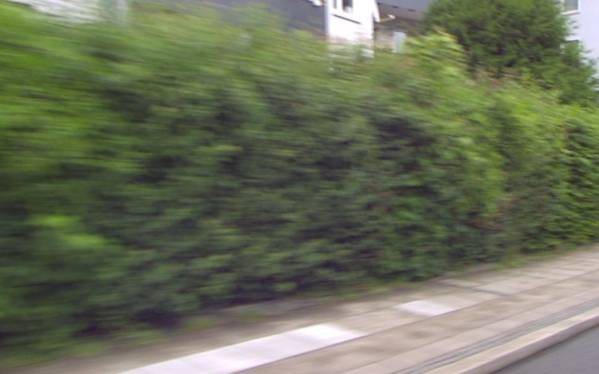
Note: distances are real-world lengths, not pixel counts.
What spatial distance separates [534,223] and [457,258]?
1.81 meters

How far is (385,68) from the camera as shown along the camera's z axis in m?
7.52

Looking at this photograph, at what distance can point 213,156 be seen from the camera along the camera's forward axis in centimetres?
560

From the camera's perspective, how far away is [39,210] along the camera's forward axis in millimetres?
4419

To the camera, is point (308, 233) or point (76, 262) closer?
point (76, 262)

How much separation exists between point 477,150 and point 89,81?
5.34 m

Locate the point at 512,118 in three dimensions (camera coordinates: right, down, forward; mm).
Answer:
(3005, -936, 9084)

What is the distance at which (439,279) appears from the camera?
796 centimetres

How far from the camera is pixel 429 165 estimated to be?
7.44m

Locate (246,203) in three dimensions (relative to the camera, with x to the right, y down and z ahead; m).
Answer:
(-0.47, 0.14, 5.77)

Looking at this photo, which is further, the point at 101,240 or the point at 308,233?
the point at 308,233

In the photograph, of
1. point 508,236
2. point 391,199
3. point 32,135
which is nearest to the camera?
point 32,135

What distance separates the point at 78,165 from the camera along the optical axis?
4538mm

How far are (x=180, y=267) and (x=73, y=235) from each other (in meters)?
1.25

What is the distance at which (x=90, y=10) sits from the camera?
4.72 meters

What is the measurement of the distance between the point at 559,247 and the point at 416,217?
4.71 meters

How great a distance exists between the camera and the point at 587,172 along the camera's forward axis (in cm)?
1185

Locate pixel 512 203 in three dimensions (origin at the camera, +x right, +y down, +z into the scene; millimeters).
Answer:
(3162, 228, 9575)

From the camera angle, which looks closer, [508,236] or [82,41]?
[82,41]

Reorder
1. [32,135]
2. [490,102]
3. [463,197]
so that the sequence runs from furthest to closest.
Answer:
[490,102] → [463,197] → [32,135]

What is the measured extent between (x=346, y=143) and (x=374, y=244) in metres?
1.30

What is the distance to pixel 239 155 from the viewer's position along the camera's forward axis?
5.77 metres

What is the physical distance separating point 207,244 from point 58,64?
6.44ft
